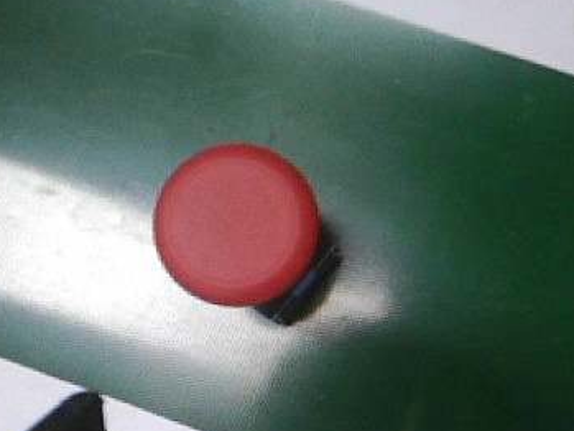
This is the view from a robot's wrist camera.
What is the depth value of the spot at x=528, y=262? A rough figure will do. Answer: 25 cm
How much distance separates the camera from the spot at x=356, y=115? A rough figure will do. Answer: 26 cm
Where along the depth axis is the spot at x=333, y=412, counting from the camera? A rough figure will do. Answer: 25 cm
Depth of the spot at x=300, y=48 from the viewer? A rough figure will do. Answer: 26 cm
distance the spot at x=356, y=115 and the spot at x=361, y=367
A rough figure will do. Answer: 8 cm
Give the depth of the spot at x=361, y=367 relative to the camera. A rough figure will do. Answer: 25 cm
